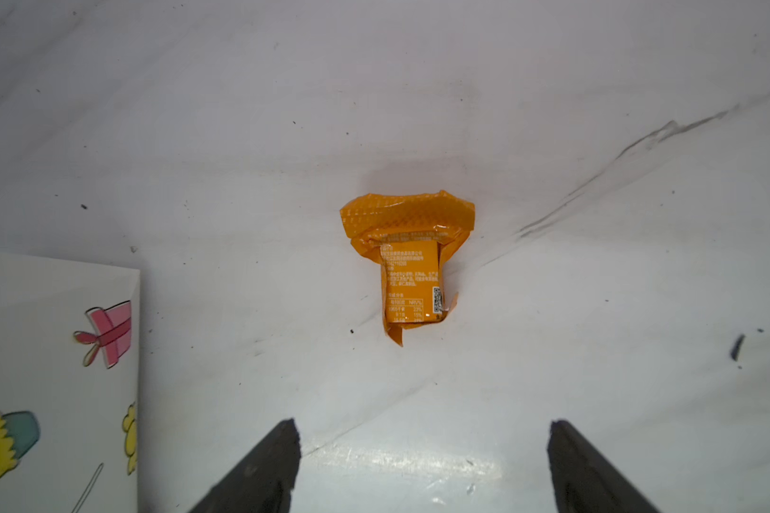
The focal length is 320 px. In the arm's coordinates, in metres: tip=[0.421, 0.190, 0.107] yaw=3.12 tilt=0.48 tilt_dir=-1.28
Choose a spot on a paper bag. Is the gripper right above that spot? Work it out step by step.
Paper bag: at (55, 381)
Spot straight below the gripper: (442, 347)
Offset right in the picture ≈ -0.187 m
Offset up in the picture ≈ -0.008 m
Picture right, in the arm's axes = (cos(yaw), sin(yaw)) = (cos(3.12), sin(3.12)) = (-1.000, 0.022)
Picture up, in the arm's axes = (-sin(yaw), cos(yaw)) = (-0.022, -1.000)
Move = offset right × picture right + offset up × picture up = -0.187 × (-1.000, 0.022) + (-0.008) × (-0.022, -1.000) = (0.187, 0.004) m
Goal = tip + move = (0.421, 0.190) + (0.187, 0.004) = (0.608, 0.194) m
Length of the move = √(0.187² + 0.004²) = 0.187 m
Lined up (within 0.02 m)? 0.187 ≥ 0.02, so no
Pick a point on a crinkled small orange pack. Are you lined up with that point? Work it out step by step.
Crinkled small orange pack: at (410, 263)
Spot straight below the gripper: (442, 347)
Offset right in the picture ≈ -0.015 m
Offset up in the picture ≈ 0.047 m
Picture right, in the arm's axes = (cos(yaw), sin(yaw)) = (cos(3.12), sin(3.12)) = (-1.000, 0.022)
Picture up, in the arm's axes = (-sin(yaw), cos(yaw)) = (-0.022, -1.000)
Move = offset right × picture right + offset up × picture up = -0.015 × (-1.000, 0.022) + 0.047 × (-0.022, -1.000) = (0.014, -0.047) m
Goal = tip + move = (0.421, 0.190) + (0.014, -0.047) = (0.435, 0.143) m
Length of the move = √(0.014² + (-0.047)²) = 0.049 m
Lined up (within 0.02 m)? 0.049 ≥ 0.02, so no
